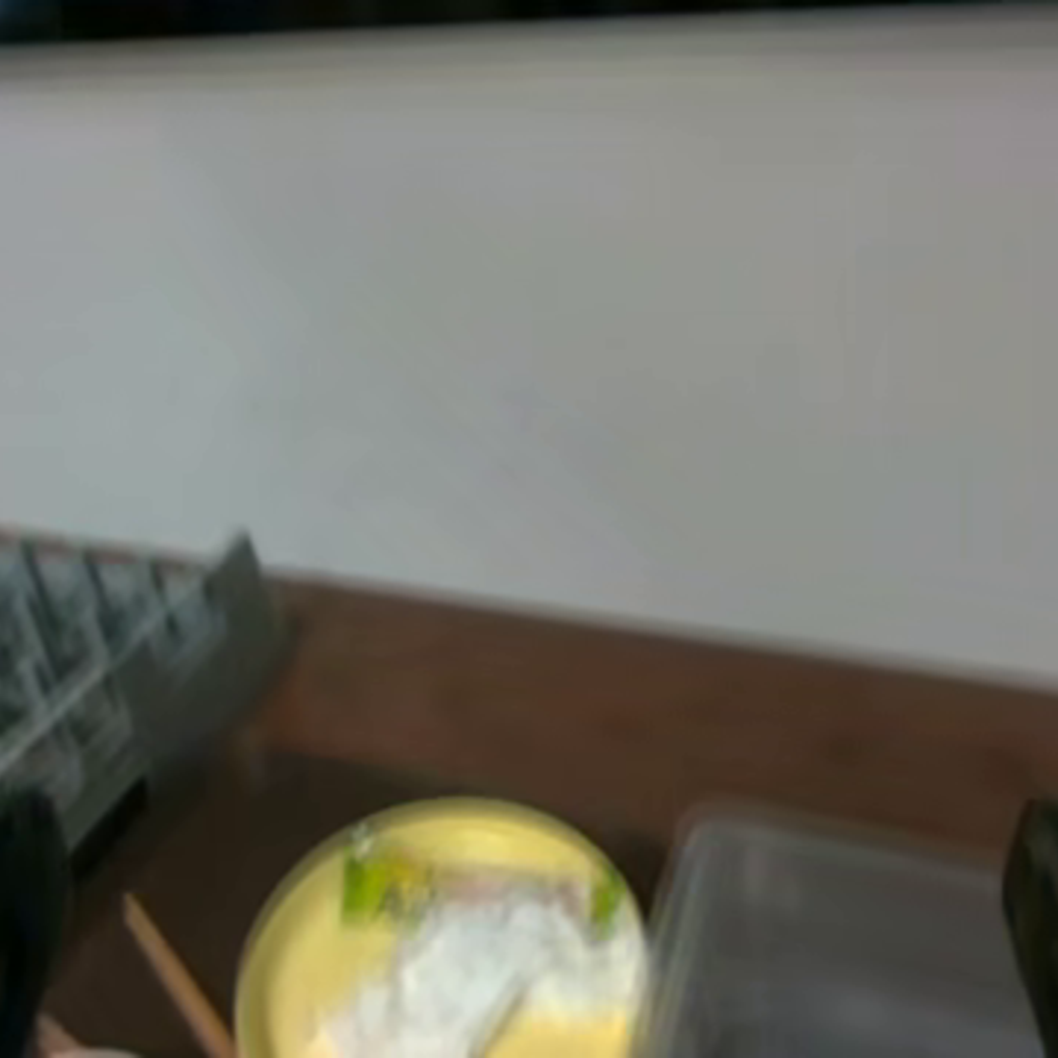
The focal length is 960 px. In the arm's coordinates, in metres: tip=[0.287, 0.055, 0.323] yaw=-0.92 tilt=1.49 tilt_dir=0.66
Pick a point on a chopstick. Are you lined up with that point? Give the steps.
Chopstick: pixel (174, 980)
Spot straight below the gripper: below the image
Offset right in the image ≈ -0.198 m
Offset up in the image ≈ 0.220 m
Image right, in the arm's axes = (cos(yaw), sin(yaw)) = (cos(-0.92), sin(-0.92)) = (0.606, -0.796)
Image up, in the arm's axes = (-sin(yaw), cos(yaw)) = (0.796, 0.606)
Move = offset right × image right + offset up × image up = -0.198 × (0.606, -0.796) + 0.220 × (0.796, 0.606) = (0.055, 0.291) m
New position = tip + move = (0.287, 0.055) + (0.055, 0.291) = (0.342, 0.346) m
Length of the move = √(0.055² + 0.291²) = 0.296 m
Lined up (within 0.02 m)? 0.296 ≥ 0.02, so no
